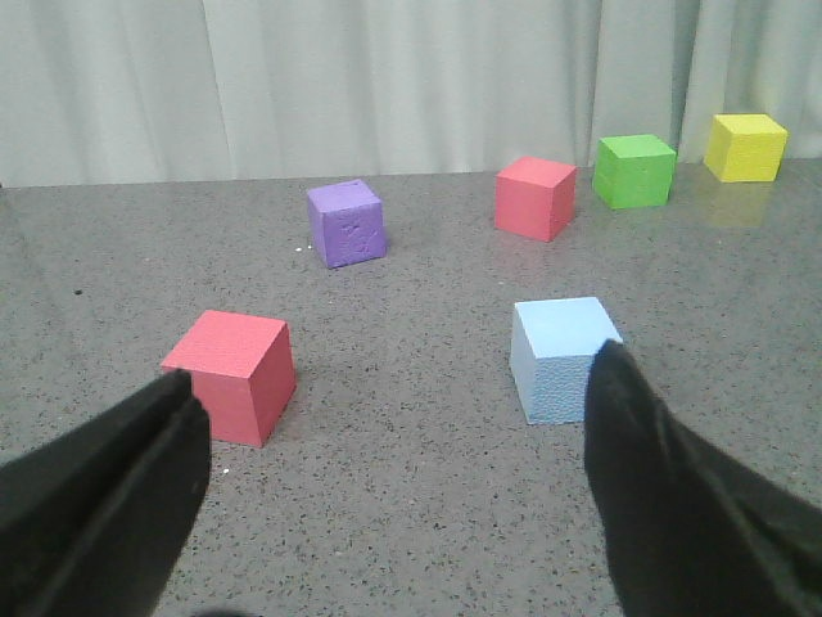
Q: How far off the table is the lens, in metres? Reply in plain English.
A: It's 0.314 meters up.
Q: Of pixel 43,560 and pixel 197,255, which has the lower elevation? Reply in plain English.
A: Pixel 197,255 is lower.
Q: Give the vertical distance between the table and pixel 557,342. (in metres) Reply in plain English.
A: Its height is 0.059 meters.
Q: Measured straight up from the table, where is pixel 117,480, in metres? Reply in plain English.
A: It's 0.252 meters up.
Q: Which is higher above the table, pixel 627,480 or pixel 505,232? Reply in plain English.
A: Pixel 627,480 is higher.
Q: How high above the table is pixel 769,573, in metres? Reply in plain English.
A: Its height is 0.252 meters.
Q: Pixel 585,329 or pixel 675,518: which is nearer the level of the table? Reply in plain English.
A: It's pixel 585,329.
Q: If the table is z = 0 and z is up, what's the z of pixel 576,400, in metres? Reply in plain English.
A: It's 0.020 meters up.
